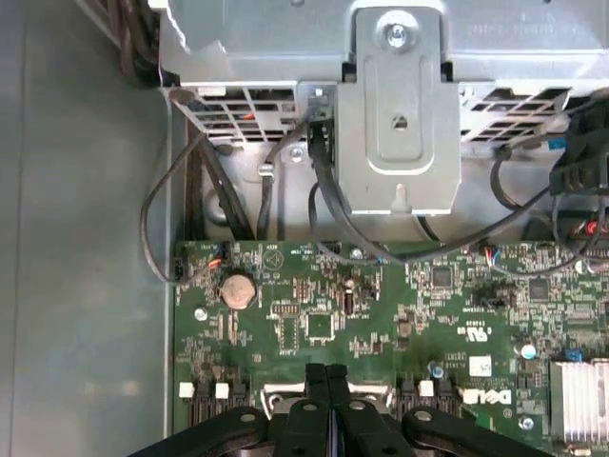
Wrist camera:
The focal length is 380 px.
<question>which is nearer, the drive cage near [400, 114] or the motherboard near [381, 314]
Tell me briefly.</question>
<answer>The drive cage is closer to the camera.</answer>
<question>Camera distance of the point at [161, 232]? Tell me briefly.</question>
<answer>Its depth is about 22 cm.</answer>
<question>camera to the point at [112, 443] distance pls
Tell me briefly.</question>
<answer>Depth: 16 cm.</answer>
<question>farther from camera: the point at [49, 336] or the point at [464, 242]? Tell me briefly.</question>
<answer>The point at [464, 242].</answer>
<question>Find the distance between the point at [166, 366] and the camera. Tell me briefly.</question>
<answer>About 22 cm.</answer>
